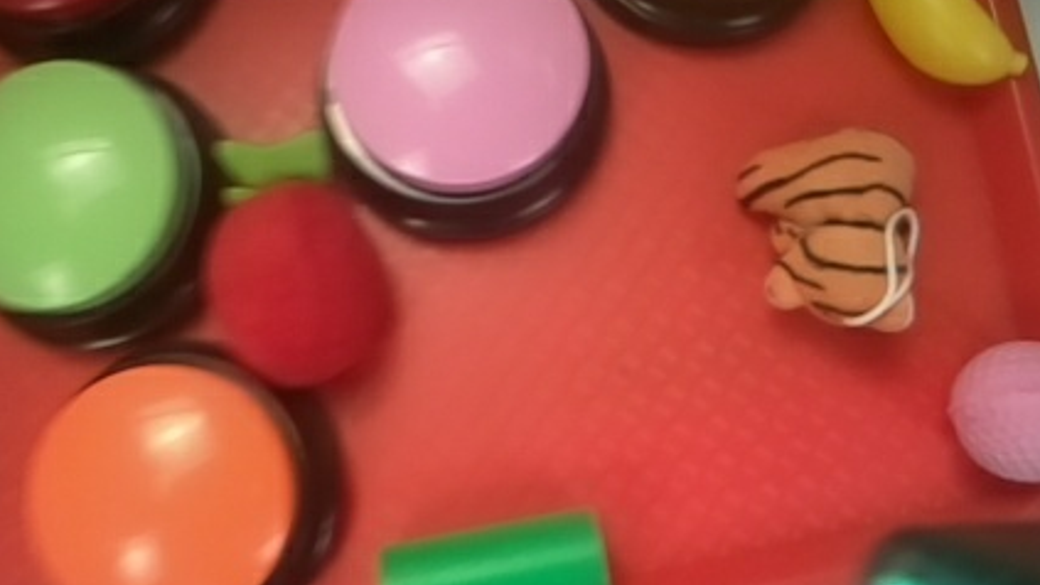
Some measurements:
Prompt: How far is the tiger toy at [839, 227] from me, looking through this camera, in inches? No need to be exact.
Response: 9 in

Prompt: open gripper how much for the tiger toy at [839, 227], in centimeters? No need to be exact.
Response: 4 cm

